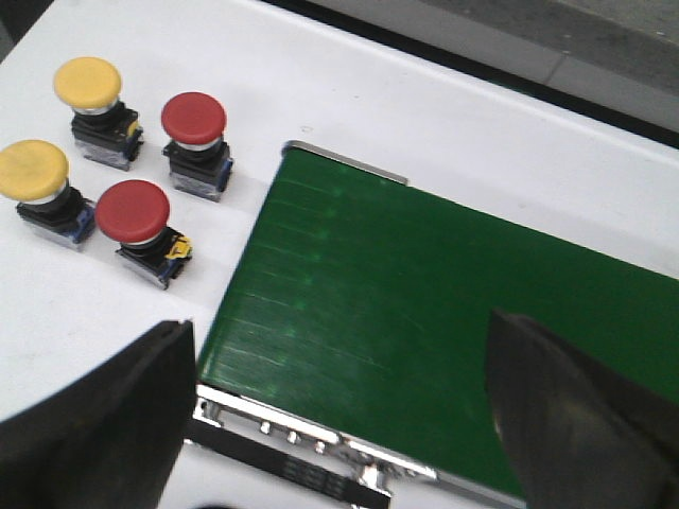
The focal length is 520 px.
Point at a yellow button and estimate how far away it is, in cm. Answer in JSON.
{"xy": [34, 167], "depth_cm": 28.1}
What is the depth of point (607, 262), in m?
0.32
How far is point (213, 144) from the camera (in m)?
0.32
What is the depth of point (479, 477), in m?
0.26
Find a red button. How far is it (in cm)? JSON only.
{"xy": [133, 209], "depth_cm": 27.9}
